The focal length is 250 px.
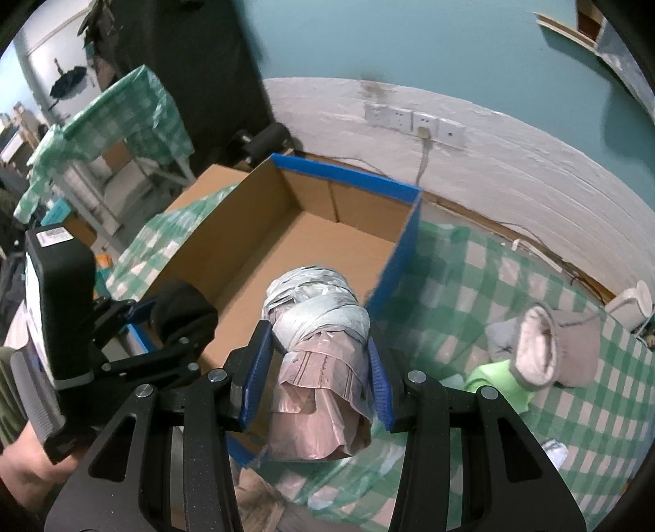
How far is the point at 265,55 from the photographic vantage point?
0.74 metres

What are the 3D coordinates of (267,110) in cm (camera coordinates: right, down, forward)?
(-22.7, -70.4, 98.5)

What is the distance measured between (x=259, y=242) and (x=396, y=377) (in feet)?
1.16

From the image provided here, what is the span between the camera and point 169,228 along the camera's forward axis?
1.518 feet

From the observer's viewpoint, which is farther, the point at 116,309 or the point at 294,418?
the point at 116,309

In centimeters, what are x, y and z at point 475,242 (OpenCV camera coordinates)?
(21.9, -3.1, 30.1)

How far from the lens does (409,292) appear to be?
0.30 m

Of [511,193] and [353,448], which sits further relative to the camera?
[511,193]

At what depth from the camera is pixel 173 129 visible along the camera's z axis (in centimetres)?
59.3

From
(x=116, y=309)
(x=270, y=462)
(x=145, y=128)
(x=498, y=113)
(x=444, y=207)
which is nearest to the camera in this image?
(x=116, y=309)

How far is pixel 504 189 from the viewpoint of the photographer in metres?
0.60

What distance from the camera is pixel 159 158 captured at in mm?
694

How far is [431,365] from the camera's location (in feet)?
0.79

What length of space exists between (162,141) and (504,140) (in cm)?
100.5

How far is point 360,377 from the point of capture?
90mm

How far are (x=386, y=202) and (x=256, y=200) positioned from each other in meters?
0.19

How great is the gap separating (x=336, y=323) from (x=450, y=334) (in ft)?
0.70
